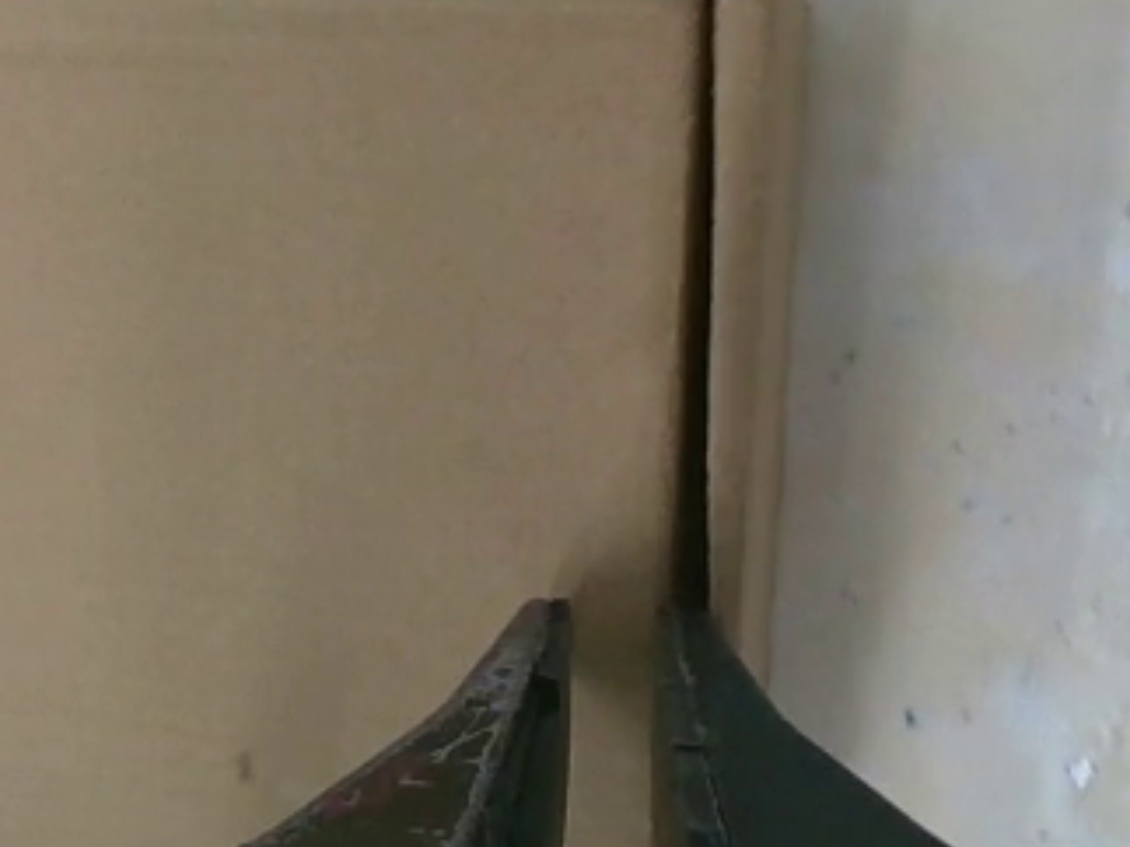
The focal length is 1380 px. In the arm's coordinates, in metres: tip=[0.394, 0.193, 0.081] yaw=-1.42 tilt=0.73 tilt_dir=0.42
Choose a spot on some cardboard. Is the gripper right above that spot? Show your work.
Cardboard: pixel (64, 383)
Spot straight below the gripper: (616, 623)
Offset right in the image ~ -0.068 m
Offset up in the image ~ 0.026 m
Image right, in the arm's axes = (cos(yaw), sin(yaw)) = (cos(-1.42), sin(-1.42)) = (0.150, -0.989)
Image up, in the arm's axes = (-sin(yaw), cos(yaw)) = (0.989, 0.150)
Move = offset right * image right + offset up * image up = -0.068 * (0.150, -0.989) + 0.026 * (0.989, 0.150) = (0.016, 0.071) m
New position = tip + move = (0.394, 0.193) + (0.016, 0.071) = (0.410, 0.264) m
Length of the move = sqrt(0.016**2 + 0.071**2) = 0.073 m
Lined up (within 0.02 m)? 0.073 >= 0.02, so no
